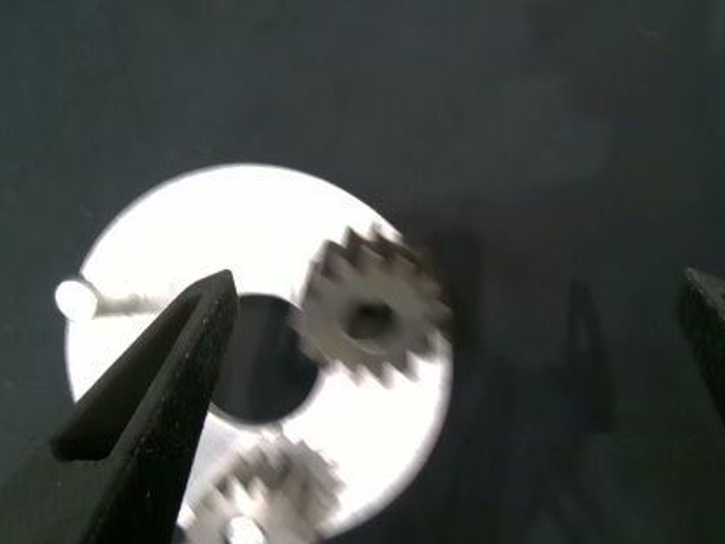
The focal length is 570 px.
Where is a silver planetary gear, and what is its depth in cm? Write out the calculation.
Position in the image: (251, 536)
Edge pixels: (202, 498), (317, 543)
Apparent size = √((317 − 202)² + (543 − 498)²) = 123 px
True size ≈ 4.1 cm
Depth = focal length × true size ÷ apparent size = 570 × 4.1 ÷ 123 = 19.0 cm
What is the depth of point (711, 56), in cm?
19.4
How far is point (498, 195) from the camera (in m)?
0.20
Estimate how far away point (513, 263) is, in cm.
20.4
